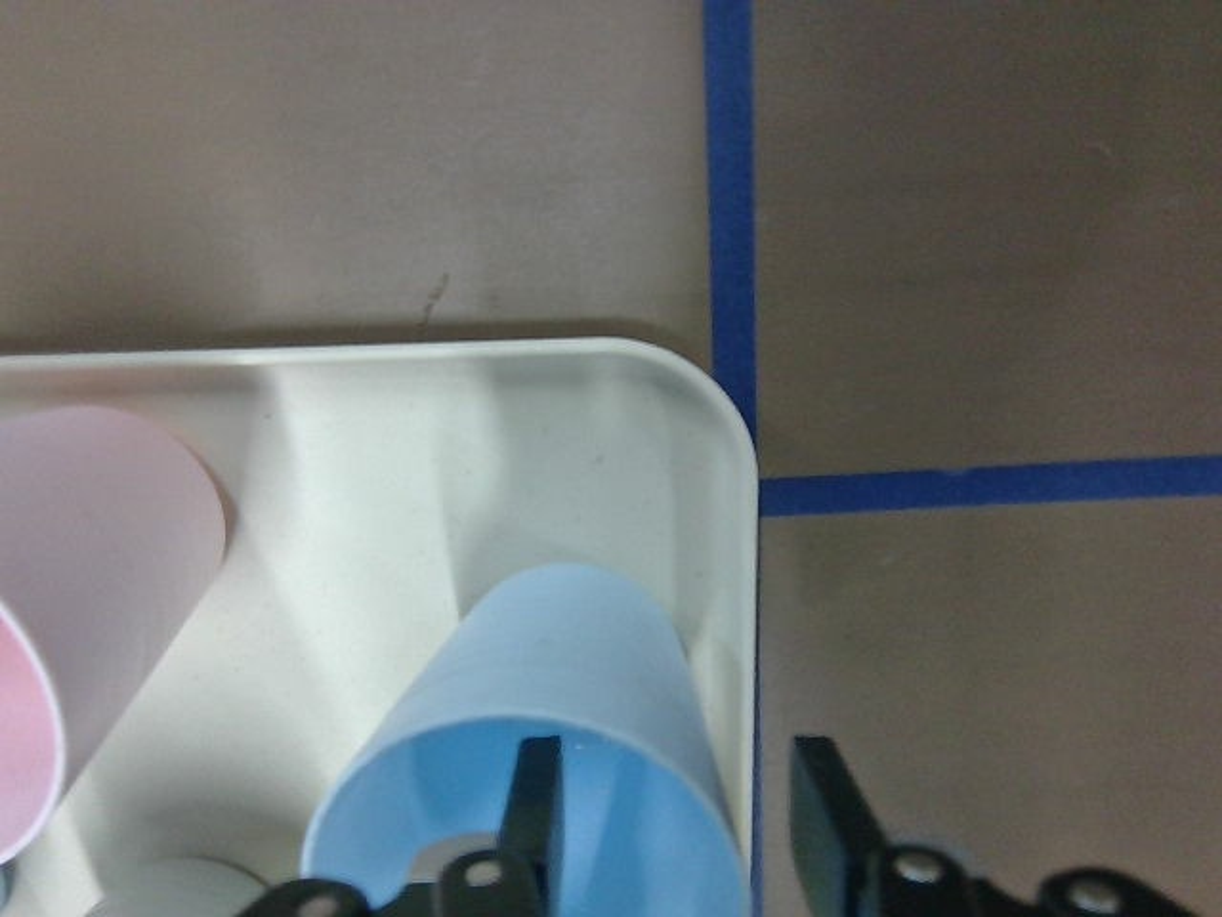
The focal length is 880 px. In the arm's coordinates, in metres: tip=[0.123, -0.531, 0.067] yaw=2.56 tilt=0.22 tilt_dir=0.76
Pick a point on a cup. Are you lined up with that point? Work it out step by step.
Cup: at (566, 654)
Where the gripper would land: (682, 725)
Gap right in the image ≈ -0.023 m
Gap up in the image ≈ 0.016 m
Image right, in the arm's axes = (cos(yaw), sin(yaw)) = (cos(2.56), sin(2.56)) = (-0.836, 0.549)
Image up, in the arm's axes = (-sin(yaw), cos(yaw)) = (-0.549, -0.836)
Move = gap right * image right + gap up * image up = -0.023 * (-0.836, 0.549) + 0.016 * (-0.549, -0.836) = (0.010, -0.026) m
Target = tip + move = (0.123, -0.531) + (0.010, -0.026) = (0.133, -0.557) m
Length of the move = sqrt(0.010^2 + (-0.026)^2) = 0.028 m
Lined up (within 0.02 m)? 0.028 >= 0.02, so no
